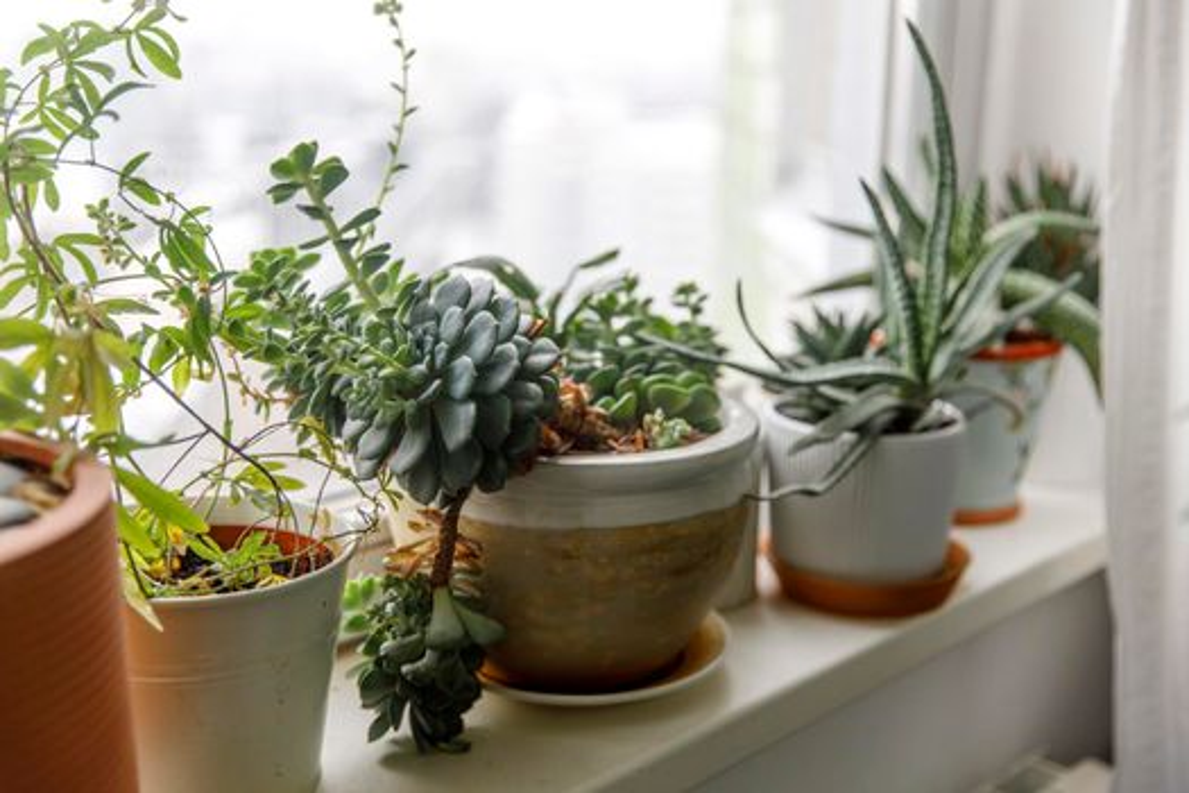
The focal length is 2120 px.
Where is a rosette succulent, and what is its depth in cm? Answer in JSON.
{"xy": [401, 424], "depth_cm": 105.2}
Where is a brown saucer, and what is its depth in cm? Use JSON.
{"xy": [873, 590], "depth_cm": 129.3}
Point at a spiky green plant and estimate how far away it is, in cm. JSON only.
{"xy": [911, 320], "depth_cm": 125.7}
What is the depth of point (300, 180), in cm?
105.1
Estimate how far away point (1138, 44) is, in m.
1.262
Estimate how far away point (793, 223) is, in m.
1.529
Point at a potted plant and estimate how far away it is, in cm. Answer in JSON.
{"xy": [886, 415], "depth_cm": 125.8}
